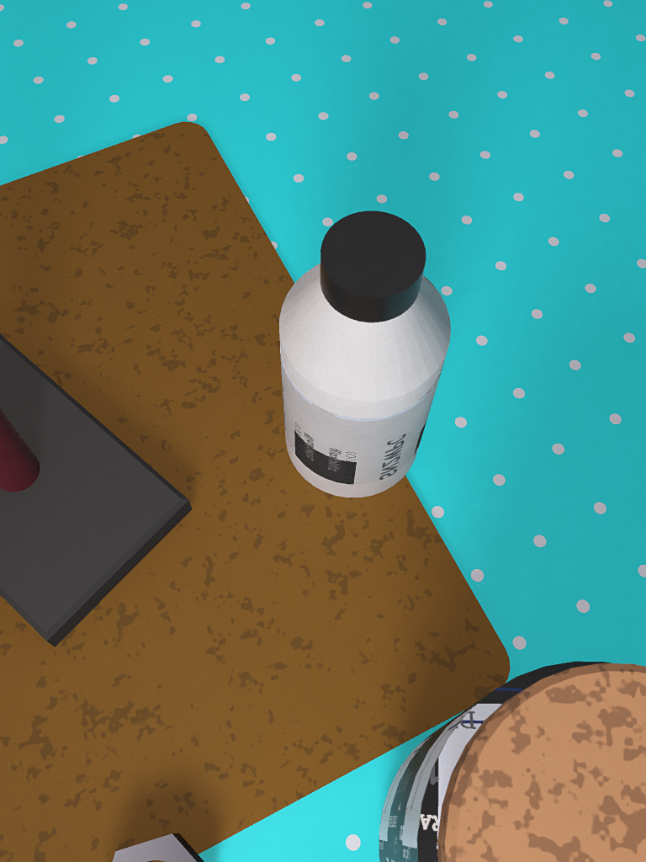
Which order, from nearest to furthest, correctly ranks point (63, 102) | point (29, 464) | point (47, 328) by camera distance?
point (29, 464), point (47, 328), point (63, 102)

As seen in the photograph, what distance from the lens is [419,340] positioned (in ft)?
0.856

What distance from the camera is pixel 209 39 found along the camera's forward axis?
454mm

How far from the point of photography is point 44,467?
33.2 cm

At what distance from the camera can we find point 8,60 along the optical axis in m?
0.445

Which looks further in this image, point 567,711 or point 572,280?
point 572,280

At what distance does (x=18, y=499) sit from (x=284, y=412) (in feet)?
0.351

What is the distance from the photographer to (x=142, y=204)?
15.93 inches

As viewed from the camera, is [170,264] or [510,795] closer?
[510,795]

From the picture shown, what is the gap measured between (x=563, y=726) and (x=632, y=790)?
0.058ft

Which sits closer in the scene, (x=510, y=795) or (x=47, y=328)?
(x=510, y=795)

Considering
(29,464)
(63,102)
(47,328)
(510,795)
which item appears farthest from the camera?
(63,102)

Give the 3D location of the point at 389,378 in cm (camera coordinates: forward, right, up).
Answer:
(26.2, 2.0, 1.6)

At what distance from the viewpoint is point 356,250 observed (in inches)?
9.57

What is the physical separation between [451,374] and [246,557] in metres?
0.120

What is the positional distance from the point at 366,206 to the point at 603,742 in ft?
0.952

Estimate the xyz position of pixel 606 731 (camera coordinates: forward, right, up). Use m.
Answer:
(0.180, 0.060, -0.063)

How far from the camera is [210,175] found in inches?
16.23

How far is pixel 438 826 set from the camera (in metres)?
0.187

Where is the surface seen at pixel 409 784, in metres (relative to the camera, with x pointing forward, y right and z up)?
(0.234, 0.024, -0.097)

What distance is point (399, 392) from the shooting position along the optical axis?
10.49 inches

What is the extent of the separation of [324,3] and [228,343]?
0.220 metres

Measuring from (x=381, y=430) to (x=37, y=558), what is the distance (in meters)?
0.137
